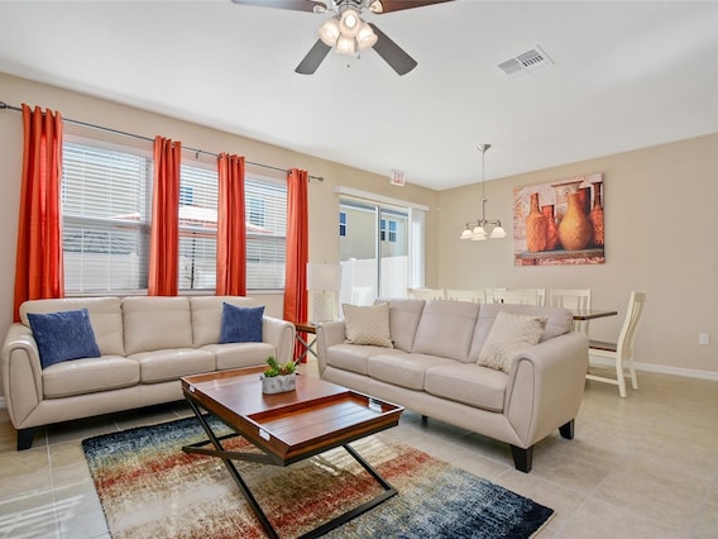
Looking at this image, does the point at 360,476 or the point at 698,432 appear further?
the point at 698,432

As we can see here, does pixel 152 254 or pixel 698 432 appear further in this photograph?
pixel 152 254

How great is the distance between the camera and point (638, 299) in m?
3.72

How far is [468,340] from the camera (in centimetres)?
314

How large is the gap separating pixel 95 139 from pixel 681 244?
6.36 meters

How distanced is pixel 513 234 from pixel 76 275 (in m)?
5.59

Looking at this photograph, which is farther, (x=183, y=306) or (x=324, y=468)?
(x=183, y=306)

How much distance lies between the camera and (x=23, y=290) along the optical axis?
3157 mm

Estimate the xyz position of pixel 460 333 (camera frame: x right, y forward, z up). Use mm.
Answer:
(832, 3202, -524)

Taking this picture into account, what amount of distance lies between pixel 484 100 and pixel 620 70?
1.02m

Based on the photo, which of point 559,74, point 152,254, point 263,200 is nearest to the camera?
point 559,74

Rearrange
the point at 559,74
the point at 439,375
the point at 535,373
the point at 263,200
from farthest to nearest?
the point at 263,200, the point at 559,74, the point at 439,375, the point at 535,373

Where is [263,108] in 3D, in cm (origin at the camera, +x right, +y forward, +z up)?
(-94, 380, 158)

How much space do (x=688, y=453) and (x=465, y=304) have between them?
5.53 feet

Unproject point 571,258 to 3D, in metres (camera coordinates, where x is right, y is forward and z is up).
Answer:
(2.91, 5.37, 0.15)

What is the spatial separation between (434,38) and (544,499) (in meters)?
2.85

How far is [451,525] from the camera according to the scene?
1715 millimetres

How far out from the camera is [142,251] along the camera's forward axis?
391 centimetres

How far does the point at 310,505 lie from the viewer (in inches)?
72.5

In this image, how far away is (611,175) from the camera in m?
5.06

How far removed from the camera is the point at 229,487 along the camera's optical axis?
199 centimetres

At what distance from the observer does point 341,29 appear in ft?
6.64

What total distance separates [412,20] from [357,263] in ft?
12.5
